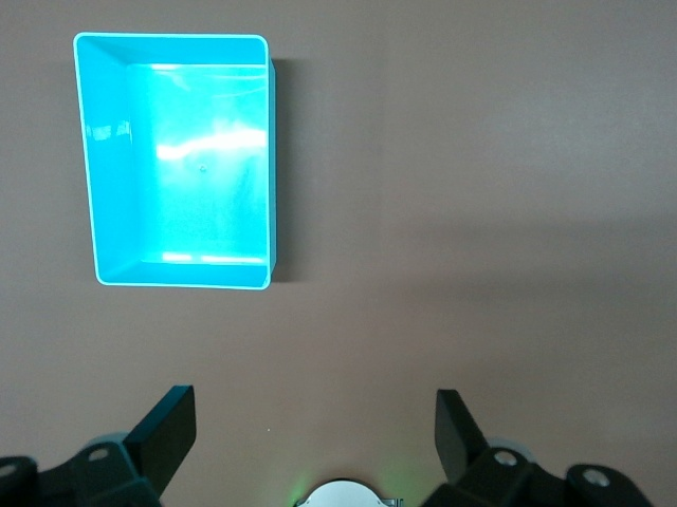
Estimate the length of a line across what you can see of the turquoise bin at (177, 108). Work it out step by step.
Actual size ≈ 32.1 cm
Edges: (174, 34), (176, 286)
Size in the image = √((176 − 174)² + (286 − 34)²) = 252 px
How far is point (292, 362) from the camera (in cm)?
68.1
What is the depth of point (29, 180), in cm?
62.9
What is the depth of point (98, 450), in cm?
10.7
